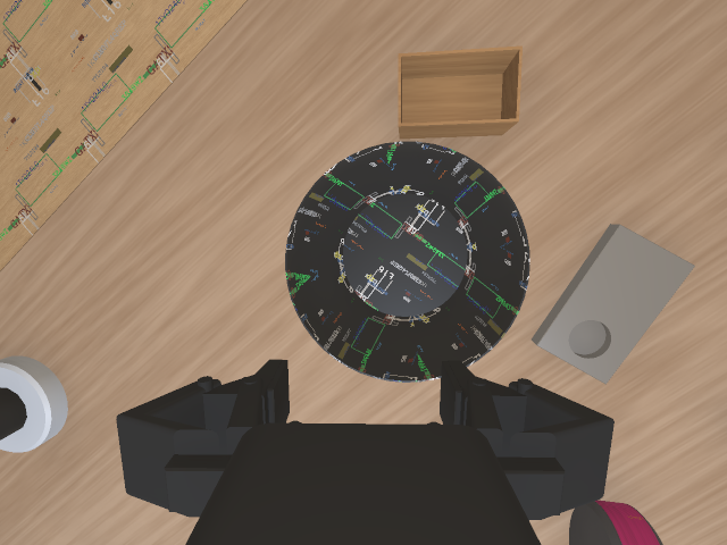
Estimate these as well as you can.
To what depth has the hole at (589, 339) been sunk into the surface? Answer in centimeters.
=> approximately 0.8 centimeters
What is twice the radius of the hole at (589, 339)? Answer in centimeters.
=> approximately 3.0 centimeters
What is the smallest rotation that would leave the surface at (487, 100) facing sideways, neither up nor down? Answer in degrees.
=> approximately 90 deg
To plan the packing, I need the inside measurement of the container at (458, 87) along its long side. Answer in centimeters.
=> approximately 7.2 centimeters
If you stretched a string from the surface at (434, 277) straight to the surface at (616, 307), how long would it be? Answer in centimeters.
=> approximately 13.3 centimeters
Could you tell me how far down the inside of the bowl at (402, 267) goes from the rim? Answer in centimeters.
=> approximately 6.2 centimeters
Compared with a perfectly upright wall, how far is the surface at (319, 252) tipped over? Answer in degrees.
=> approximately 27 deg
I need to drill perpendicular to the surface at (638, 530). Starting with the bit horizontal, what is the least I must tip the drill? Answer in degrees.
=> approximately 13 deg
